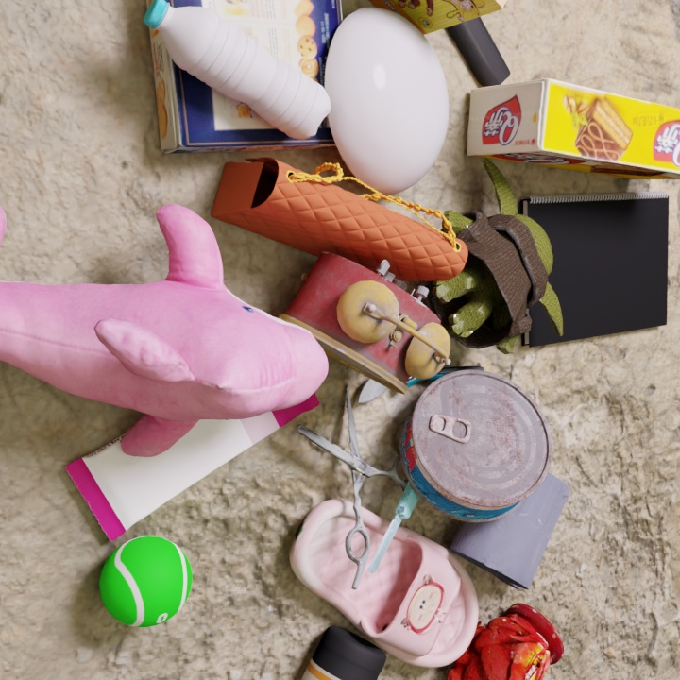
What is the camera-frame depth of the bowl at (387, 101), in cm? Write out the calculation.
Edges: (373, 6), (396, 193)
Actual size parallel to the image plane ≈ 15.4 cm
Size in the image = sqrt((396 - 373)^2 + (193 - 6)^2) = 188 px
Focal length ≈ 870 px
Depth = focal length * actual size / size in the image = 870 * 15.4 / 188 = 71.3 cm
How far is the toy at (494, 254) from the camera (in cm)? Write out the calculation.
Edges: (484, 159), (512, 350)
Actual size parallel to the image plane ≈ 17.3 cm
Size in the image = sqrt((512 - 484)^2 + (350 - 159)^2) = 193 px
Depth = focal length * actual size / size in the image = 870 * 17.3 / 193 = 78.0 cm
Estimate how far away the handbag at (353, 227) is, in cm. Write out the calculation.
Edges: (219, 181), (463, 268)
Actual size parallel to the image plane ≈ 20.3 cm
Size in the image = sqrt((463 - 219)^2 + (268 - 181)^2) = 259 px
Depth = focal length * actual size / size in the image = 870 * 20.3 / 259 = 68.2 cm
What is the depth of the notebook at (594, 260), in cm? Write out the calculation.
Edges: (594, 194), (594, 337)
Actual size parallel to the image plane ≈ 15.0 cm
Size in the image = 337 - 194 = 143 px
Depth = focal length * actual size / size in the image = 870 * 15.0 / 143 = 91.3 cm
